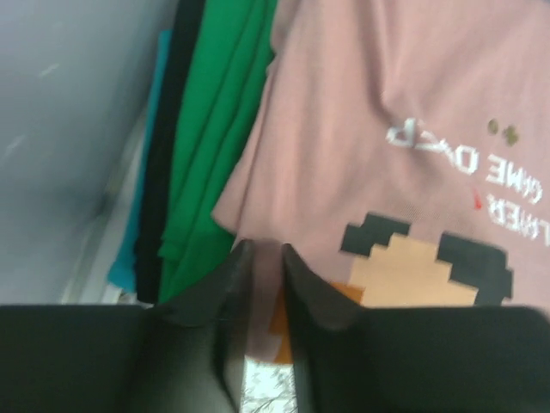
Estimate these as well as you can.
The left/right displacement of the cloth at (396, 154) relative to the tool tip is 0.059 m right.
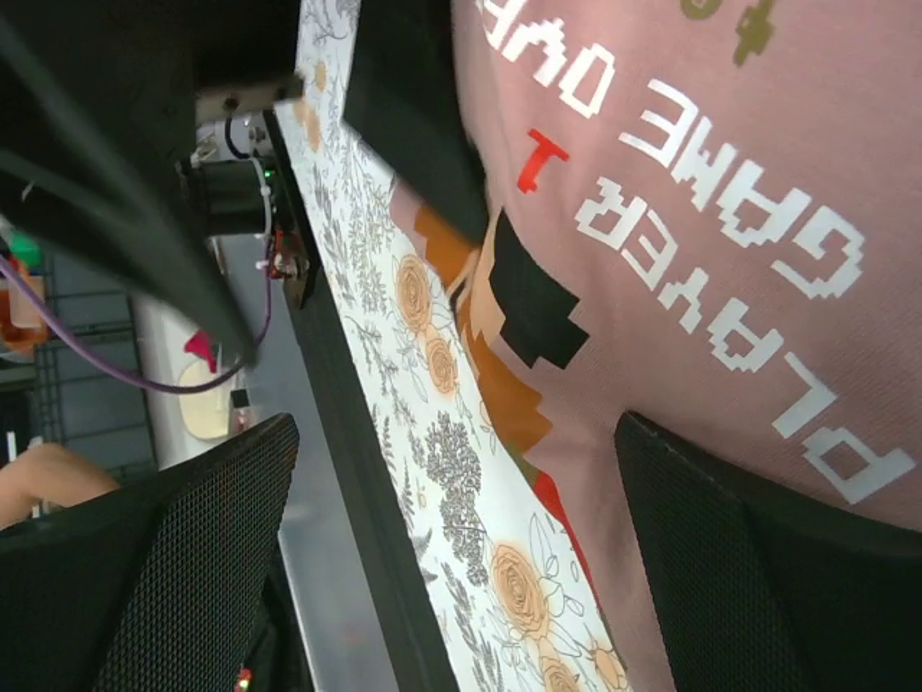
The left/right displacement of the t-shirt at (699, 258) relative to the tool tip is 0.046 m right.
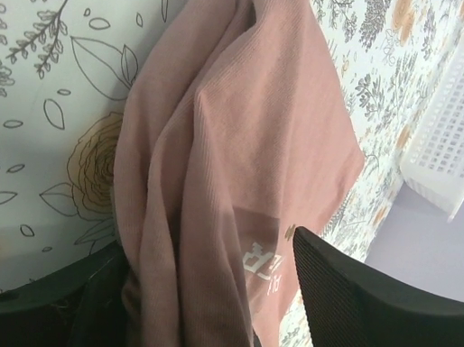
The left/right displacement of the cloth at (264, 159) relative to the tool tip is 0.017 m right.
